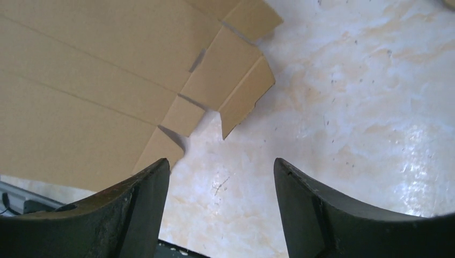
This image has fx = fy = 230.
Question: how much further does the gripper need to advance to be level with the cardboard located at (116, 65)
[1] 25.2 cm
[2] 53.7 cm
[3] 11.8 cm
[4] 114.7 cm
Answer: 3

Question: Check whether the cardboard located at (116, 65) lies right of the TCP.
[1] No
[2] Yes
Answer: 1

